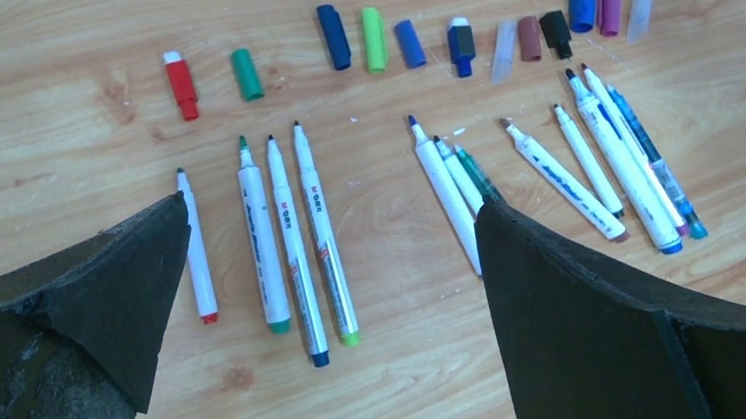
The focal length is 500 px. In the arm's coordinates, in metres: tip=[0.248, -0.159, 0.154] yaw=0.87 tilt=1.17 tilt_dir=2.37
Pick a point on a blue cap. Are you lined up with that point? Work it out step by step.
Blue cap: pixel (415, 56)
Where the gripper would land if it went straight down: (291, 245)
Offset right in the image: about 0.076 m
Offset up in the image: about 0.121 m
Image right, in the arm's axes = (cos(yaw), sin(yaw)) = (cos(0.87), sin(0.87)) = (0.645, 0.764)
Image up, in the arm's axes = (-sin(yaw), cos(yaw)) = (-0.764, 0.645)
Move = offset right * image right + offset up * image up = 0.076 * (0.645, 0.764) + 0.121 * (-0.764, 0.645) = (-0.043, 0.136) m
New position = tip + move = (0.248, -0.159) + (-0.043, 0.136) = (0.205, -0.023) m
Length of the move = sqrt((-0.043)^2 + 0.136^2) = 0.143 m
Lined up (within 0.02 m)? 0.143 >= 0.02, so no
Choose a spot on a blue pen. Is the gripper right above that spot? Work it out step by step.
Blue pen: pixel (663, 174)
Where the gripper would land if it went straight down: (291, 245)
Offset right in the image: about 0.252 m
Offset up in the image: about 0.054 m
Image right, in the arm's axes = (cos(yaw), sin(yaw)) = (cos(0.87), sin(0.87)) = (0.645, 0.764)
Image up, in the arm's axes = (-sin(yaw), cos(yaw)) = (-0.764, 0.645)
Move = offset right * image right + offset up * image up = 0.252 * (0.645, 0.764) + 0.054 * (-0.764, 0.645) = (0.121, 0.227) m
New position = tip + move = (0.248, -0.159) + (0.121, 0.227) = (0.369, 0.068) m
Length of the move = sqrt(0.121^2 + 0.227^2) = 0.257 m
Lined up (within 0.02 m)? 0.257 >= 0.02, so no
